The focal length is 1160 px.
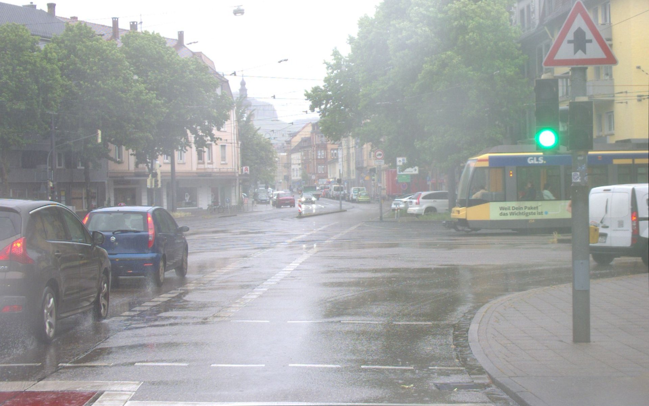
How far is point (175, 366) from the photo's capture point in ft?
35.9

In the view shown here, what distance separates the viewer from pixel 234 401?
9.21m

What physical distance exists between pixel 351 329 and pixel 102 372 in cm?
460

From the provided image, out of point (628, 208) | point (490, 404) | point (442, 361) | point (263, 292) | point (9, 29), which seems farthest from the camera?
point (9, 29)

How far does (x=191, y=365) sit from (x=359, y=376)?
64.4 inches

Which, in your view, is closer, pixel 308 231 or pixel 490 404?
pixel 490 404

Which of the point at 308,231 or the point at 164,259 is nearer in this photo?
the point at 164,259

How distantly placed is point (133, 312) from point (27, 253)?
338 inches

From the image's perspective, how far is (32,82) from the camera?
7689 cm

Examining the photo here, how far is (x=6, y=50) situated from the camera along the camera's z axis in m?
74.5

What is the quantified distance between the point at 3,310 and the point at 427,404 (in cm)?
458

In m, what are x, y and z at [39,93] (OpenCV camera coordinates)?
(-19.28, -7.15, 78.92)

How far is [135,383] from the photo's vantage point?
9.89m

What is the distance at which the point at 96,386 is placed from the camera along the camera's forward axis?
380 inches

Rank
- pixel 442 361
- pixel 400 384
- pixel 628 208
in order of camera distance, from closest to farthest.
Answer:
pixel 400 384
pixel 442 361
pixel 628 208

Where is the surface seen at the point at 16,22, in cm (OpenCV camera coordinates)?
(-2044, -1174, 7746)

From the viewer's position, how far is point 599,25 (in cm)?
1280

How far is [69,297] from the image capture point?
1283 centimetres

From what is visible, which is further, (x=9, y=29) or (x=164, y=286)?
(x=9, y=29)

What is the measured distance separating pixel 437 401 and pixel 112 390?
2666 mm

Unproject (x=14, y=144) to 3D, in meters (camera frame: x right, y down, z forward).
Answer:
(-20.61, -3.62, 77.60)

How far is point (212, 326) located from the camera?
14416mm

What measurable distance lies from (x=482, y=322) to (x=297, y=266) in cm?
1155
